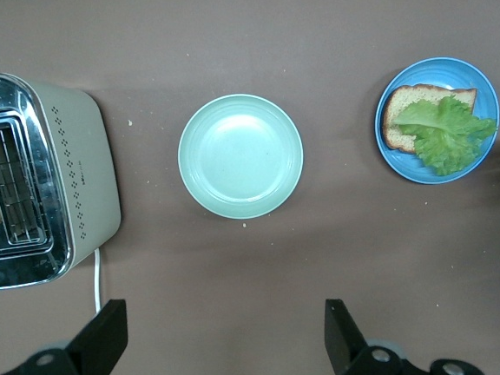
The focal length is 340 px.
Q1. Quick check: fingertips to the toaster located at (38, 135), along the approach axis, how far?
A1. 0.215m

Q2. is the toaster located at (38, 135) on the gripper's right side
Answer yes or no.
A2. no

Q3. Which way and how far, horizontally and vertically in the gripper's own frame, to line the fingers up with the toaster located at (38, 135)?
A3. left: 0.224m, up: 0.092m

